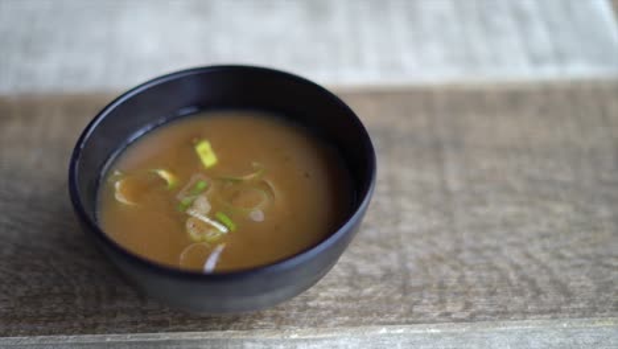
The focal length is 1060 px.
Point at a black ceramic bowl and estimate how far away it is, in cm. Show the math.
Location: (206, 98)
Edge pixels: (69, 180), (373, 177)
Span in the image = √((373 - 69)² + (180 - 177)²) = 304 px
Real span ≈ 12.3 cm
Depth = focal length × real span / span in the image = 1060 × 12.3 / 304 = 42.9 cm
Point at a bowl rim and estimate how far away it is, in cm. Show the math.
Location: (219, 274)
Edge pixels: (69, 176), (373, 187)
Span in the image = √((373 - 69)² + (187 - 176)²) = 304 px
Real span ≈ 10.8 cm
Depth = focal length × real span / span in the image = 1060 × 10.8 / 304 = 37.7 cm
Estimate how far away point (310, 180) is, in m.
0.428
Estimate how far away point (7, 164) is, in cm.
47.6
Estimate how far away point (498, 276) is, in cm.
43.3
